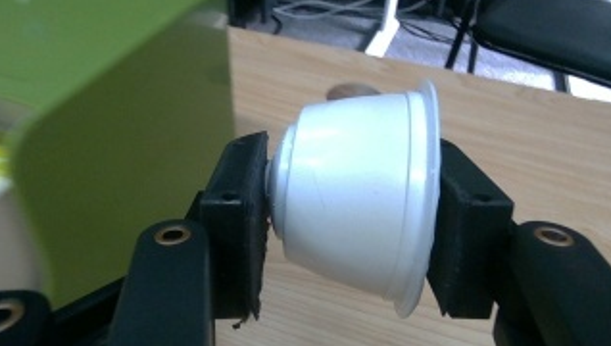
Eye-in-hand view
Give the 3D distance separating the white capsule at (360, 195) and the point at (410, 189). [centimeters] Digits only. 0.9
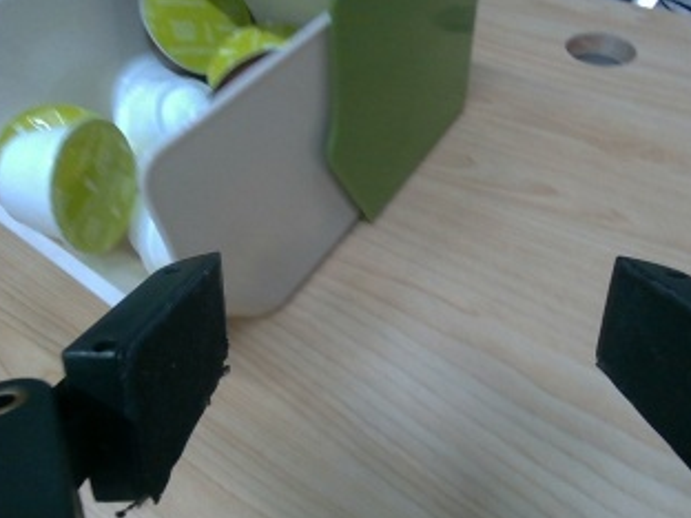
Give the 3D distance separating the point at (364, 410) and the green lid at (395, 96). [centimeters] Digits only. 14.1
